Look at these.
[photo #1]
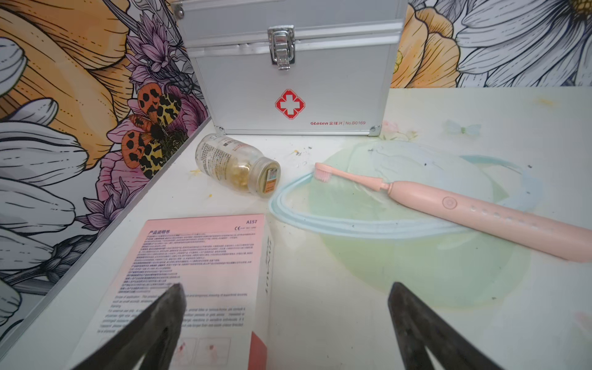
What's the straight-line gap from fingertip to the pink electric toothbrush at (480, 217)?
roughly 17.5 cm
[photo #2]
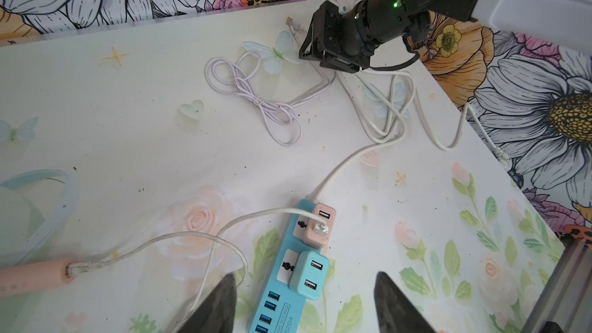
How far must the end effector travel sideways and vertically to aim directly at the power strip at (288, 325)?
2.2 cm left, then 17.4 cm down
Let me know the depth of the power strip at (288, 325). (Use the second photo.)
roughly 24.5 cm
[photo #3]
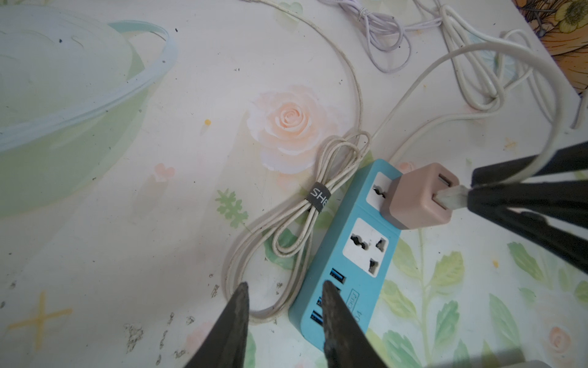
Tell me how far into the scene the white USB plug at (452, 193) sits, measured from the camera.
roughly 13.7 cm
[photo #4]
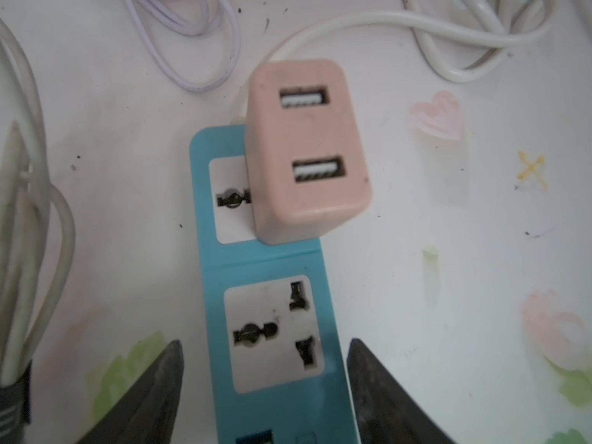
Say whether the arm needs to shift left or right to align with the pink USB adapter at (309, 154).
right
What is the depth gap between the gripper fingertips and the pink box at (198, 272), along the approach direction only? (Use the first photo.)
roughly 3.2 cm
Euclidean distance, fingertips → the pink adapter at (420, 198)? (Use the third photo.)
roughly 11.5 cm
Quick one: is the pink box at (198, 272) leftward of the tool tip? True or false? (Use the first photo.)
true
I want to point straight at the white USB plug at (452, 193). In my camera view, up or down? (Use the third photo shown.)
up
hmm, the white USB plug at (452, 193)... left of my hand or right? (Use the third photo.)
right
